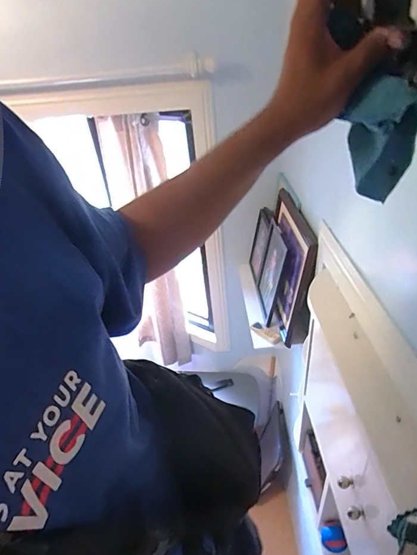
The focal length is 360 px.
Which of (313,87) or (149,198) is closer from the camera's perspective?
(313,87)

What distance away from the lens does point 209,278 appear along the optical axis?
6.730 ft

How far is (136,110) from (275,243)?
30.10 inches

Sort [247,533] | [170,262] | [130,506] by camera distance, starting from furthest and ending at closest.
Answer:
[247,533]
[170,262]
[130,506]

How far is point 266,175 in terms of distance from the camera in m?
1.675

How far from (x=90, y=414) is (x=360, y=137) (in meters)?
0.371

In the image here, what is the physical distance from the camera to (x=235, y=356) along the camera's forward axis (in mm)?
2164

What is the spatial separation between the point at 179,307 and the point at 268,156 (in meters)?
1.735

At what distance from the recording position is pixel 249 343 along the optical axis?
82.74 inches

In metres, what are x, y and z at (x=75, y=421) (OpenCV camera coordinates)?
(-0.088, 0.097, 0.232)

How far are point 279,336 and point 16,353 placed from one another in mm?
1189

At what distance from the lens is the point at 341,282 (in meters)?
0.882

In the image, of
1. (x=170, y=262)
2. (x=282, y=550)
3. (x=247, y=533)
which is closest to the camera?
(x=170, y=262)

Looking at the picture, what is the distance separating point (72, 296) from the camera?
9.82 inches

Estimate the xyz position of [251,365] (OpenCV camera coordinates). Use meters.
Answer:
(0.283, 0.591, 2.326)

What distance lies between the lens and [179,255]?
0.449 meters

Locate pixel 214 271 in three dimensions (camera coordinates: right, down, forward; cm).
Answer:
(3.6, -1.8, 200.4)

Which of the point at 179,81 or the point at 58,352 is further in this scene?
the point at 179,81

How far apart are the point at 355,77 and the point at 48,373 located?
1.154 feet

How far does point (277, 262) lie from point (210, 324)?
912 mm

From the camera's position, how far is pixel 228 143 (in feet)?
1.392

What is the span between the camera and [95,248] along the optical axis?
300 mm
